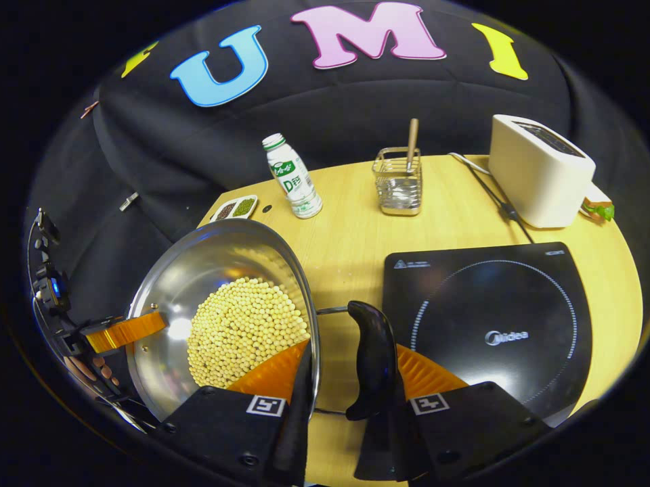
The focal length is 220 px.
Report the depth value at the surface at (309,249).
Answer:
About 39.9 cm
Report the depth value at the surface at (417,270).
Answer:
About 24.0 cm
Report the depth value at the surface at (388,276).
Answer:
About 24.9 cm
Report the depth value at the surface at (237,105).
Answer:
About 49.8 cm
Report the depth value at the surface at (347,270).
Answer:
About 33.7 cm
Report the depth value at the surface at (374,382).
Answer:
About 8.3 cm
